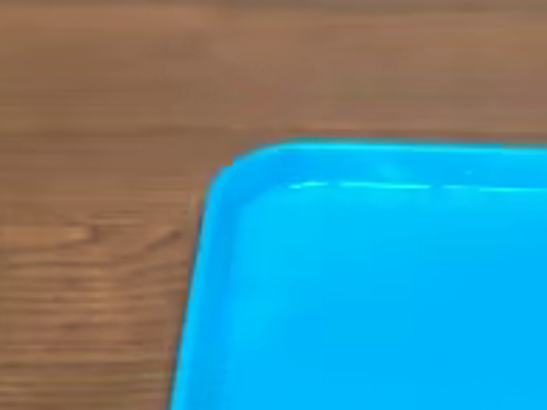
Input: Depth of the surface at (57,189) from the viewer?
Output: 42.0 cm
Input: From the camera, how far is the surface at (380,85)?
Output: 50.0 cm
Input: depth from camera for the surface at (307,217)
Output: 39.5 cm
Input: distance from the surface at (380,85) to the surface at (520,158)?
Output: 10.9 cm
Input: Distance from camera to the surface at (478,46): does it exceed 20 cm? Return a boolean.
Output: true
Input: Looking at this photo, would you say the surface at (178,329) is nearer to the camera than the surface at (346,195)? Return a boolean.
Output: true
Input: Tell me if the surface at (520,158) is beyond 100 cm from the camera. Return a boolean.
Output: false
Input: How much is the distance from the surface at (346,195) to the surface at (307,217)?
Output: 2.5 cm
